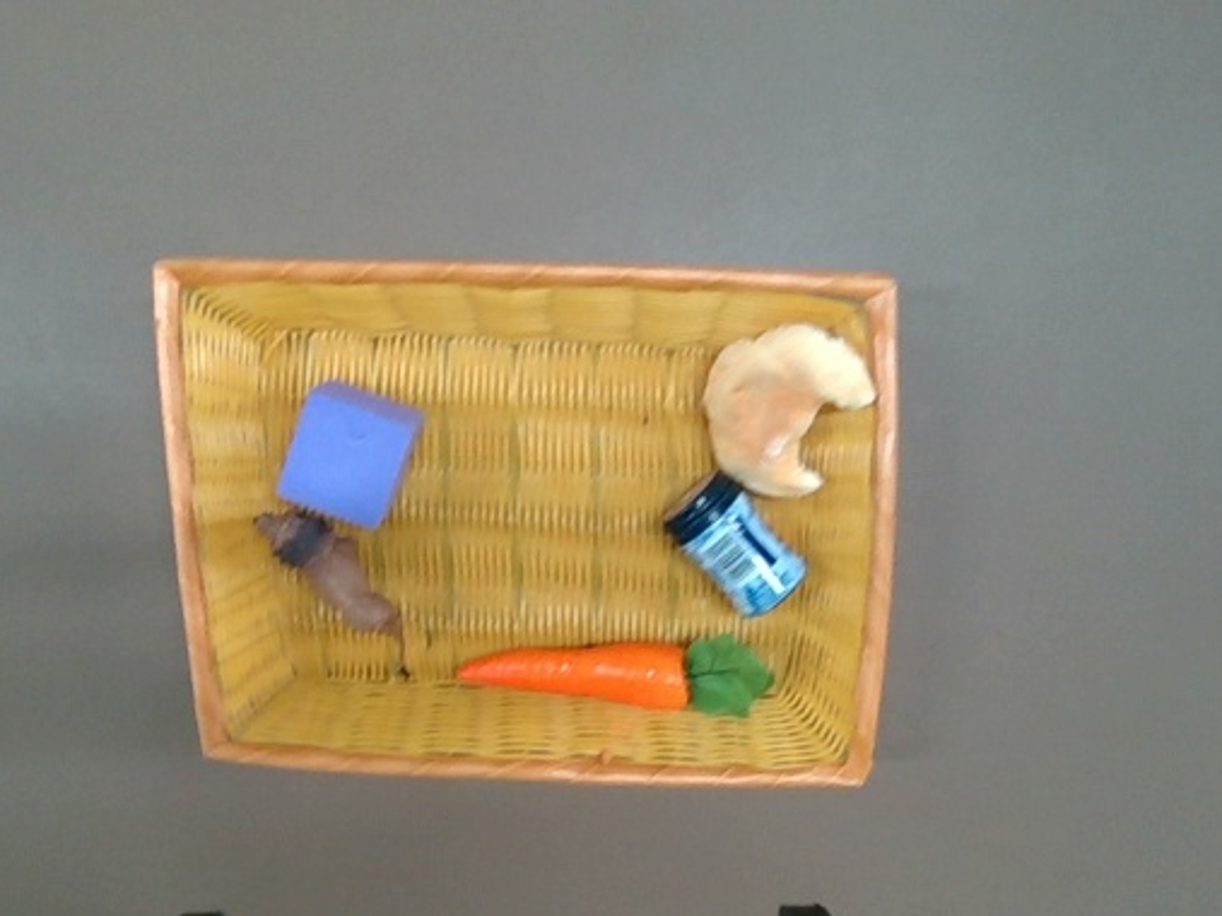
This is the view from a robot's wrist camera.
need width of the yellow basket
394 mm.
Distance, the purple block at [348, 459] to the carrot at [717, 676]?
245 mm.
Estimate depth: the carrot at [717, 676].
553 mm.
